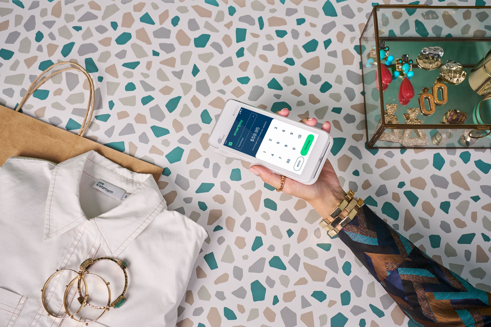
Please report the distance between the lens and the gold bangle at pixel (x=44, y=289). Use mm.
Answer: 445 millimetres
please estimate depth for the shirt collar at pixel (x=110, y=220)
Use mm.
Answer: 466 millimetres
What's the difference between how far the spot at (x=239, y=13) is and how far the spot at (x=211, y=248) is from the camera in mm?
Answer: 82 millimetres
